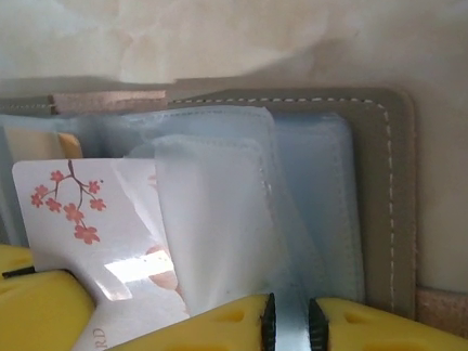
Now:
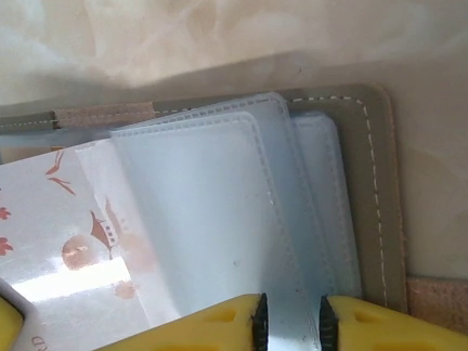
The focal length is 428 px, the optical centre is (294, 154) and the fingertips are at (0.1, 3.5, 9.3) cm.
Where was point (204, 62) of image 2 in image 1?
[244, 23]
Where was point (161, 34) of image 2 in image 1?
out of view
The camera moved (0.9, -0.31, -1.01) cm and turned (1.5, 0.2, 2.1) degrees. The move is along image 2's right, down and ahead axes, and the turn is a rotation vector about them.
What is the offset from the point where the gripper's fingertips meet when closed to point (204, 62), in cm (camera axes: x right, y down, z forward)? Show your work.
Same point in image 1: (244, 23)
Lens distortion: small
With the camera's turn undone = (244, 23) rotated by (-1.5, -0.2, -2.1) degrees = (238, 37)
Shift in x = 238 - 204 = 34 px
Pixels from centre = 238 - 294 = -56 px
Depth = (focal length * move right - pixels from centre * move ahead) / shift = (428 * 0.9 - (-56) * (-1.01)) / 34 = (385.2 - 56.56) / 34 = 328.64 / 34 = 9.7 cm
Right of the camera = (x - centre x) * depth / focal length = (204 - 294) * 9.7 / 428 = -2.0 cm
Down from the camera = (y - centre y) * depth / focal length = (62 - 154) * 9.7 / 428 = -2.1 cm
From the fingertips = (right, down, depth) - fingertips = (-2.0, -2.1, 9.7) - (0.1, 3.5, 9.3) = (-2.1, -5.6, 0.4) cm
Between the fingers? no
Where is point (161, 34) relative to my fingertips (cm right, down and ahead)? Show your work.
Same point in image 1: out of view, so can't triangulate
Depth by eye ~ 10.3 cm
Right of the camera = (x - centre x) * depth / focal length = (161 - 294) * 10.3 / 428 = -3.2 cm
Down from the camera = (y - centre y) * depth / focal length = (34 - 154) * 10.3 / 428 = -2.9 cm
From the fingertips = (right, down, depth) - fingertips = (-3.2, -2.9, 10.3) - (0.1, 3.5, 9.3) = (-3.3, -6.4, 1.0) cm
Between the fingers? no
